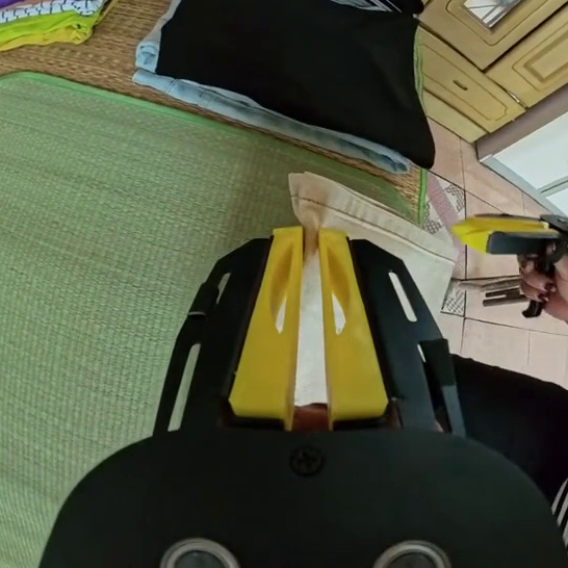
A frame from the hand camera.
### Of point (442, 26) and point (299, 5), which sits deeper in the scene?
Point (442, 26).

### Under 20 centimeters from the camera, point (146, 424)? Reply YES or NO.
NO.

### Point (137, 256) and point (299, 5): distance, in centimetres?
46.8 centimeters.

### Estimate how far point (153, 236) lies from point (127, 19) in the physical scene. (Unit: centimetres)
44.8 centimeters.

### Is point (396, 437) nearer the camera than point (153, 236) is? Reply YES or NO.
YES.

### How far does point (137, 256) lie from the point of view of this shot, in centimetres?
34.5 centimeters.

